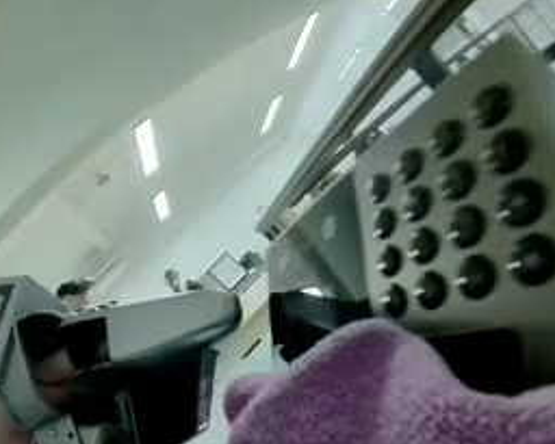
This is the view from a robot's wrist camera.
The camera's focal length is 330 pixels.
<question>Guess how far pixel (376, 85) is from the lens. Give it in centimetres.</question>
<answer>Close to 80 cm.</answer>
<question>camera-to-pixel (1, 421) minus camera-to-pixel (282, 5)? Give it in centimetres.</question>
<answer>Something like -239 cm.</answer>
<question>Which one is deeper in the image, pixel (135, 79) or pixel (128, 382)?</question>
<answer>It would be pixel (135, 79).</answer>
